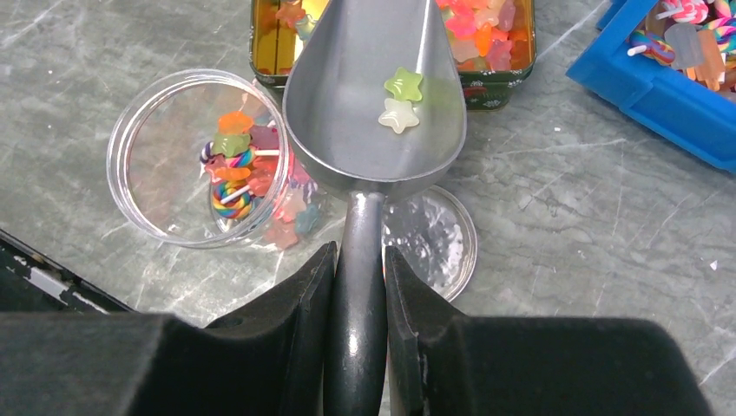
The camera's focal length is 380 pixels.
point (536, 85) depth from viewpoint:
10.6 inches
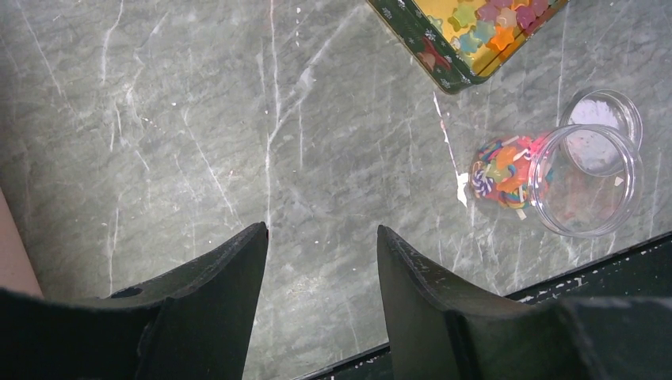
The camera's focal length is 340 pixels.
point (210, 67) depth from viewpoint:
11.6 inches
